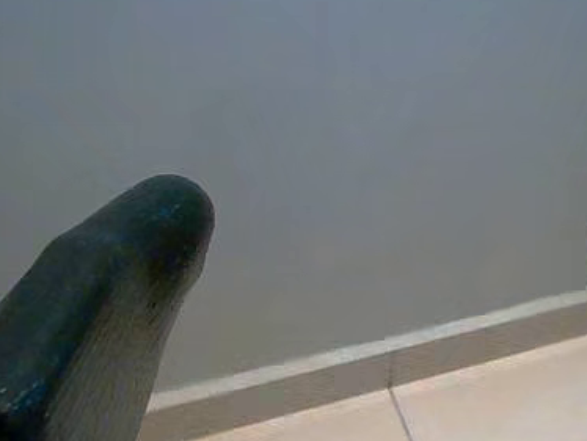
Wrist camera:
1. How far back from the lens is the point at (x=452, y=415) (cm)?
87.9 centimetres.
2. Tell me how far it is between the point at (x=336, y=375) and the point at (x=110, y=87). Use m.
0.525 metres.
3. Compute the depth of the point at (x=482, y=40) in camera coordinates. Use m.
0.560 metres.
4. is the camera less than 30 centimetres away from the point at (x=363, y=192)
No.
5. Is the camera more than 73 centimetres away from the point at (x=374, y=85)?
No.
